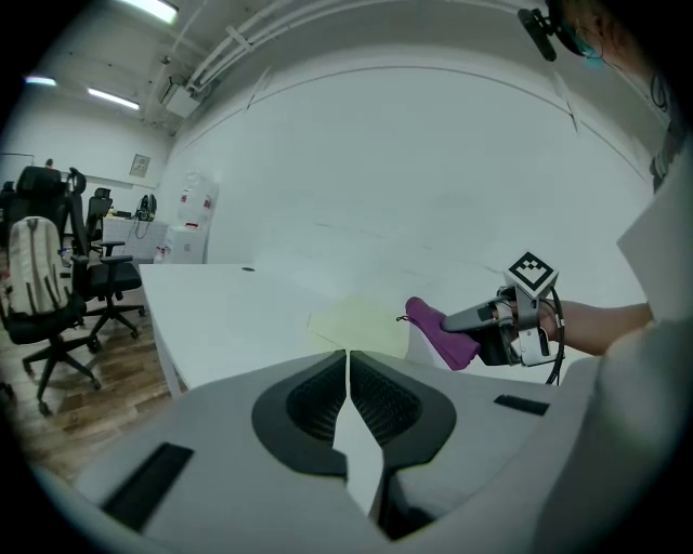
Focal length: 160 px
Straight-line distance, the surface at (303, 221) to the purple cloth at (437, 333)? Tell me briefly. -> ~75.8 centimetres
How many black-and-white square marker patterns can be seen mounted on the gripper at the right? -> There is one marker pattern visible.
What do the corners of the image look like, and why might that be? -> The corners are black, as is typical of a fisheye lens.
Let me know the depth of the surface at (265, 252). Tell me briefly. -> Looks like 88.2 centimetres.
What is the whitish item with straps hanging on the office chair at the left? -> A backpack
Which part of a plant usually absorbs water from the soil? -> The roots
